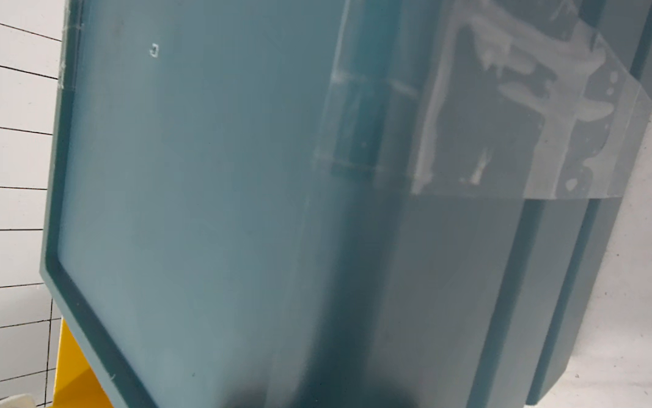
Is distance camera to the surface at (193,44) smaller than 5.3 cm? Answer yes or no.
No
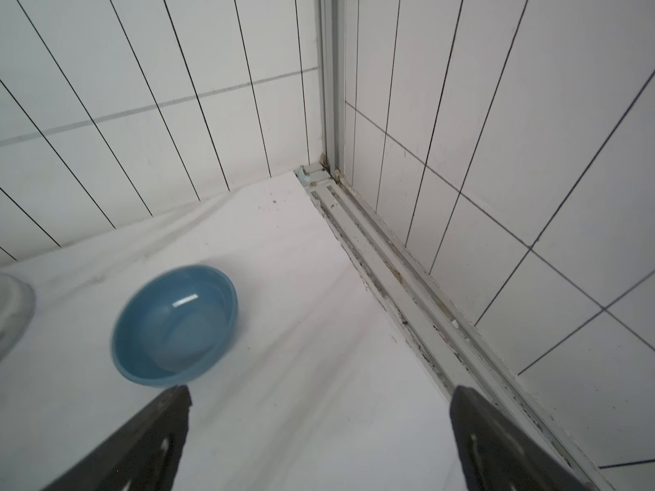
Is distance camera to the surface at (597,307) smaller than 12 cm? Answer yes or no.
No
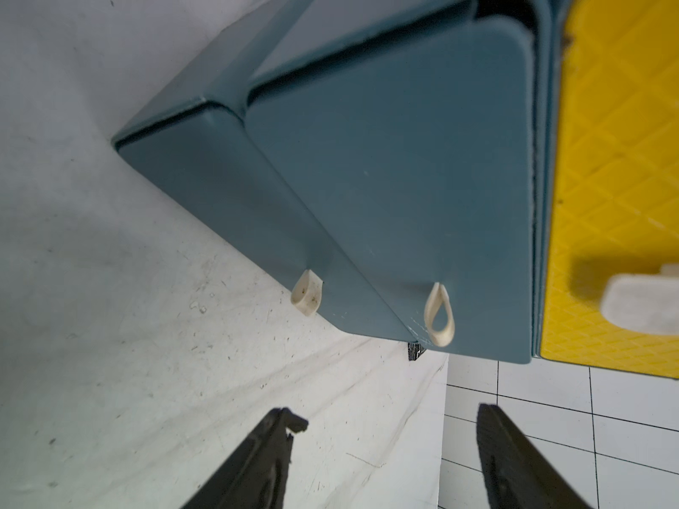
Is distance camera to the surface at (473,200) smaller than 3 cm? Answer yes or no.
No
